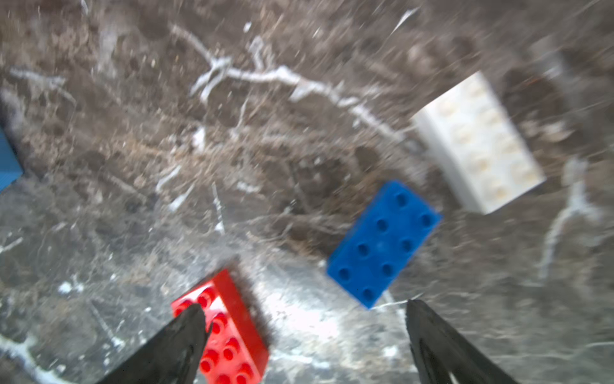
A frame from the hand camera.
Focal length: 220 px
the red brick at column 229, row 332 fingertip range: 6.3 cm
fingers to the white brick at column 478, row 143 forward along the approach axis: 5.0 cm
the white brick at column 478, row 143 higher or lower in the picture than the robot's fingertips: higher
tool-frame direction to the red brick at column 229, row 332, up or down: down
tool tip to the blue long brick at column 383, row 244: 5.3 cm
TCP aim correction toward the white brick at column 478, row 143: right 9.0 cm; up 5.8 cm
